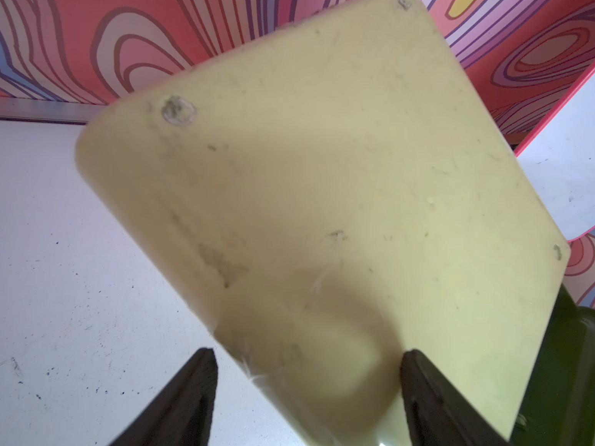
From where the picture was taken, the surface at x=522, y=389 is about 12.2 centimeters away.
Relative to the camera, the surface at x=369, y=149 sits at a depth of 11.0 centimeters.
The real-world distance between the surface at x=531, y=257 and the surface at x=479, y=182 is approximately 5.8 centimeters.
Checking the surface at x=479, y=182 against the surface at x=329, y=218, the farther from the camera turns out to be the surface at x=479, y=182.
In camera coordinates, the surface at x=531, y=257 has a depth of 14.8 centimeters.
In the real scene, the surface at x=329, y=218 and the surface at x=522, y=389 are separated by 13.1 centimeters, point to point.
